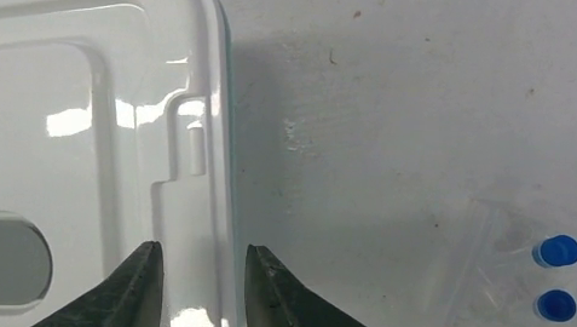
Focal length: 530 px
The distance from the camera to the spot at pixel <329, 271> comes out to 32.6 cm.
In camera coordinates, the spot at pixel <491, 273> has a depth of 32.1 cm.
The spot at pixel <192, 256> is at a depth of 16.5 cm.
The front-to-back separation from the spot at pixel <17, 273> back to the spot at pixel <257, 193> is 15.5 cm.
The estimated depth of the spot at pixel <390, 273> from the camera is 32.4 cm.
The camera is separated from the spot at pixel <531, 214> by 32.0 cm.
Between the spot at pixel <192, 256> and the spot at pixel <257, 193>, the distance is 16.3 cm.
